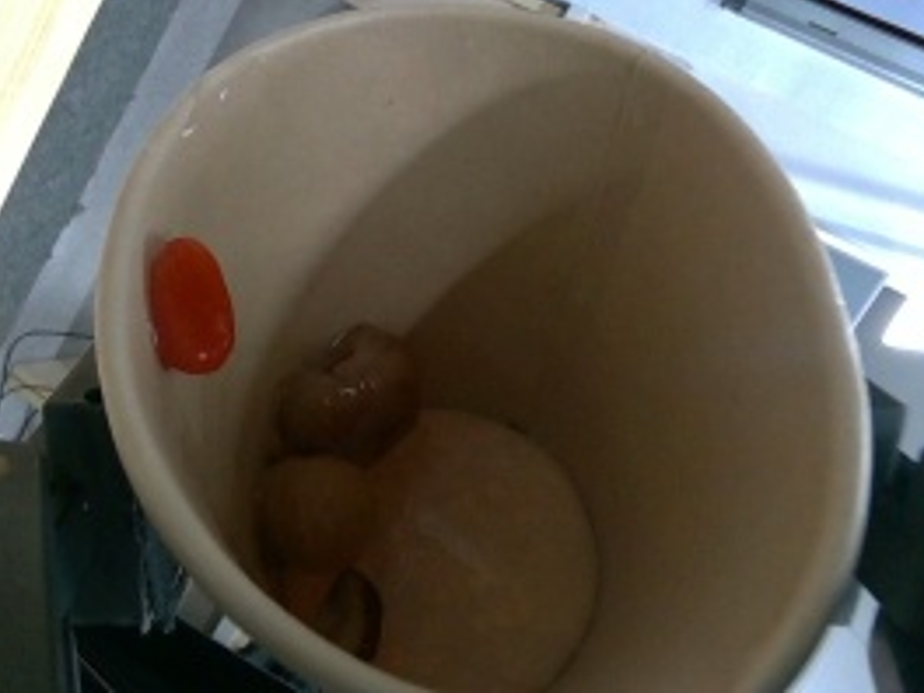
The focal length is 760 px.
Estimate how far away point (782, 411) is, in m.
0.078
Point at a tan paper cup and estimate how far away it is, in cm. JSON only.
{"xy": [460, 176], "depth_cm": 12.0}
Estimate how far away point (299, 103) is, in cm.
9.6
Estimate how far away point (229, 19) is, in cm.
165.1
